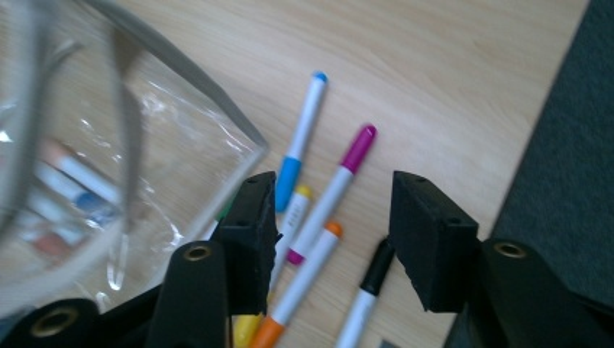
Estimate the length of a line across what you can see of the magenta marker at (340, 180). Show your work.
Actual span ≈ 13.4 cm
Endpoints: (292, 261), (372, 127)
Span in the image = √((372 − 292)² + (261 − 127)²) = 156 px
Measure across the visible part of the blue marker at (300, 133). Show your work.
Actual span ≈ 13.6 cm
Endpoints: (277, 211), (320, 71)
Span in the image = √((320 − 277)² + (211 − 71)²) = 146 px
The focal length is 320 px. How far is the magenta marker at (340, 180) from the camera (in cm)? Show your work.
Distance = focal length × actual span ÷ span in the image = 320 × 13.4 ÷ 156 = 27.5 cm
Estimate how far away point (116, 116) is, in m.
0.309
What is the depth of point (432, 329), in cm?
24.7
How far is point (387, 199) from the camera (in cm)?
27.3
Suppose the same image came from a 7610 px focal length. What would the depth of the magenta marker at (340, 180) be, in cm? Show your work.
Distance = focal length × actual span ÷ span in the image = 7610 × 13.4 ÷ 156 = 653.7 cm
